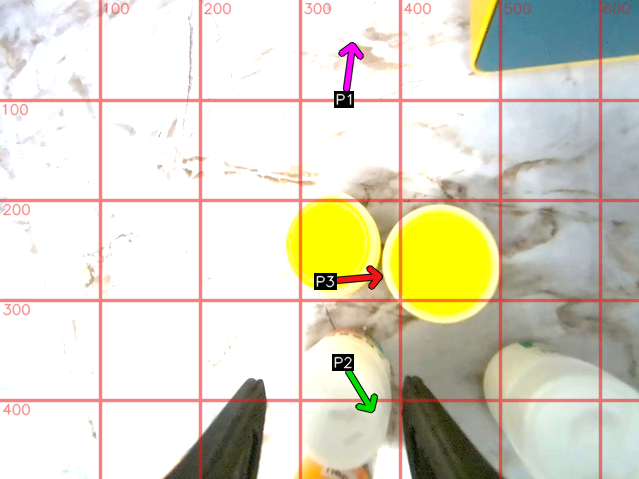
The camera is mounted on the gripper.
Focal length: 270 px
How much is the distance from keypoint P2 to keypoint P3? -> 4.9 centimetres
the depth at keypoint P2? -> 8.1 centimetres
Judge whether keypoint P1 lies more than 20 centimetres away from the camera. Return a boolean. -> False
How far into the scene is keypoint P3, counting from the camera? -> 11.6 centimetres
